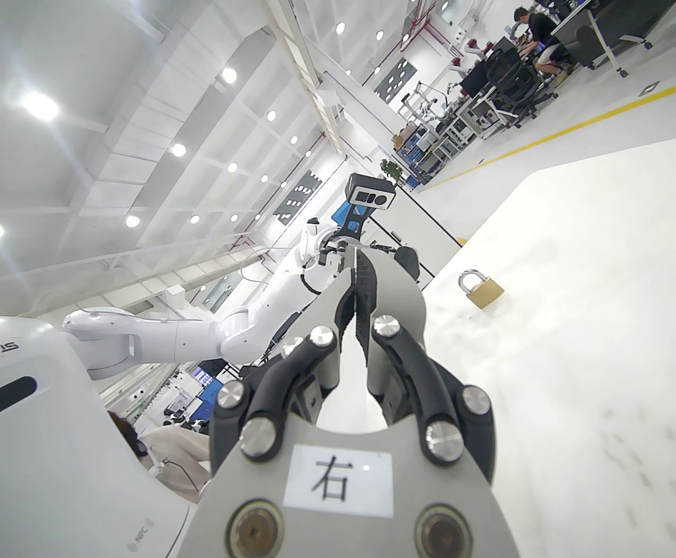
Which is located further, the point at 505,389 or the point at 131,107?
the point at 131,107

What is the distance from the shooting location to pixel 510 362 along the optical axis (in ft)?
0.92

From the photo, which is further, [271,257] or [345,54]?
[271,257]

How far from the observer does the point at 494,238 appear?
501mm

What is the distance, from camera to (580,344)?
0.741ft

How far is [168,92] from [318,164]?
14.387 feet

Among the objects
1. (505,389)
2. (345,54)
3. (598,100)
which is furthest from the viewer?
(345,54)

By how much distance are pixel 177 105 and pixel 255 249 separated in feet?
14.95

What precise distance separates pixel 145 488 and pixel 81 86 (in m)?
4.31

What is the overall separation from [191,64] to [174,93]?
0.46m

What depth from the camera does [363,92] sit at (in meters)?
6.20

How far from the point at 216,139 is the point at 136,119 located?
1832mm

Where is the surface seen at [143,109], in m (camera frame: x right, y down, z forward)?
(-2.668, -2.054, 3.147)

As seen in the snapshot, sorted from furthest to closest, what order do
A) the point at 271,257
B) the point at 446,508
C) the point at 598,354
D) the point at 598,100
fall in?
the point at 271,257, the point at 598,100, the point at 598,354, the point at 446,508

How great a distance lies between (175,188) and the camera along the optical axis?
15.619 ft

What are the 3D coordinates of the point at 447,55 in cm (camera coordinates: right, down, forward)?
(246.3, -493.4, 577.2)

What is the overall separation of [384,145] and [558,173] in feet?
22.24

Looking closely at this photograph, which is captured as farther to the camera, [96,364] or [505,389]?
[96,364]

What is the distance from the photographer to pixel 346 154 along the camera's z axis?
7.26 m

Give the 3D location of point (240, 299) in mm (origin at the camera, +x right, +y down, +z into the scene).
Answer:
(-2953, 1006, 7207)

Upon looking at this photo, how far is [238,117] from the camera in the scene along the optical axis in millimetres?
5024

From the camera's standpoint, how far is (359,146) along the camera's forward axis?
6.85m

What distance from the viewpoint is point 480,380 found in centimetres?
30.0
